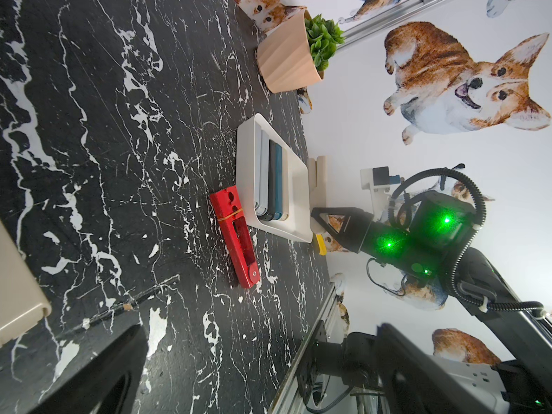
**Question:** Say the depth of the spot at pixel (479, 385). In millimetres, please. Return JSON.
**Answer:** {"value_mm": 433}

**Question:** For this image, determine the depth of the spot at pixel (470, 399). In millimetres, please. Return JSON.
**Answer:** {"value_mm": 67}

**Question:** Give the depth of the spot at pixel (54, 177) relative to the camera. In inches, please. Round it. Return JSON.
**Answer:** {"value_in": 7}

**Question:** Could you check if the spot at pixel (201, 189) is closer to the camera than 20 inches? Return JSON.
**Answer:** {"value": true}

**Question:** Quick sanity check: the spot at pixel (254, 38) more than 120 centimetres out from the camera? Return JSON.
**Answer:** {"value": false}

